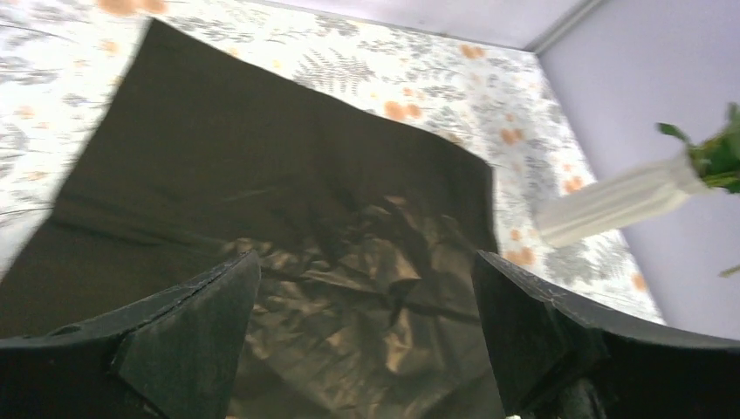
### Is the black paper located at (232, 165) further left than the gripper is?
Yes.

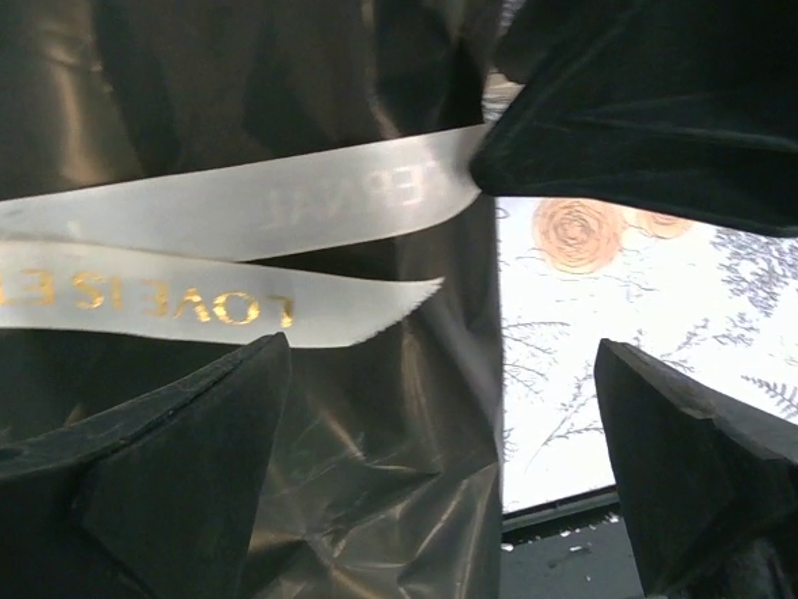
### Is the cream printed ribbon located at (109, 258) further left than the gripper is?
Yes.

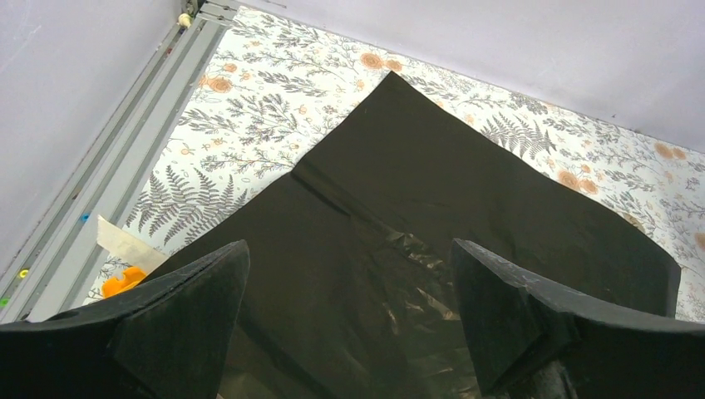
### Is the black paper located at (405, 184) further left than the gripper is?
No.

